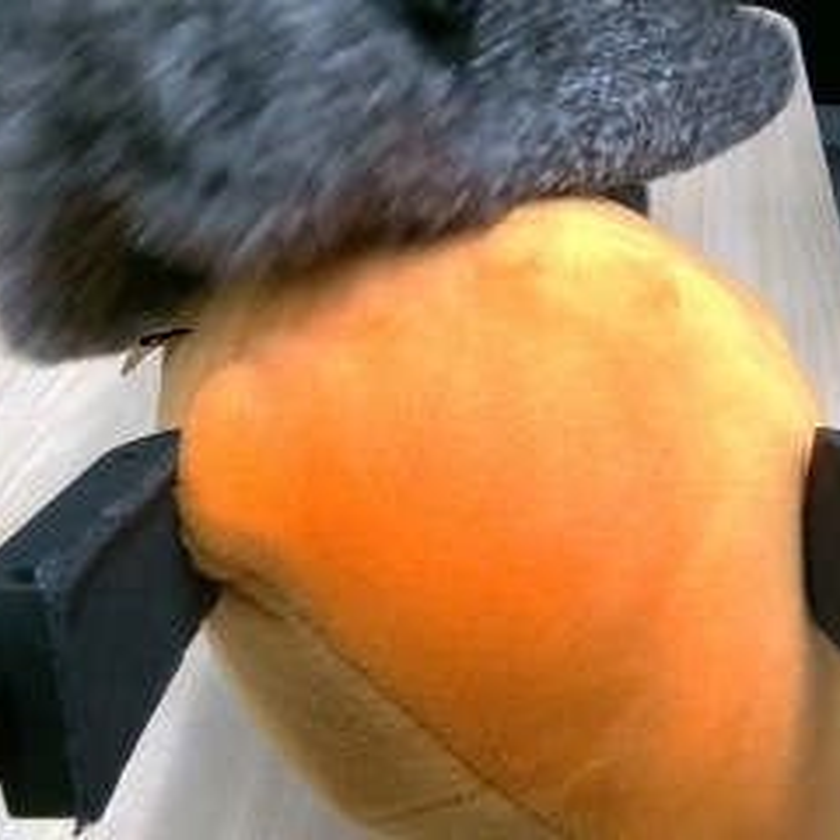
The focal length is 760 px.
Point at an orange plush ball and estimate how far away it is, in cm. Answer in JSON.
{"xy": [495, 411], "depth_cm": 7.7}
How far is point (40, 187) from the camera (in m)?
0.085
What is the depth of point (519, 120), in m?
0.086
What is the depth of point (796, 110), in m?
0.322
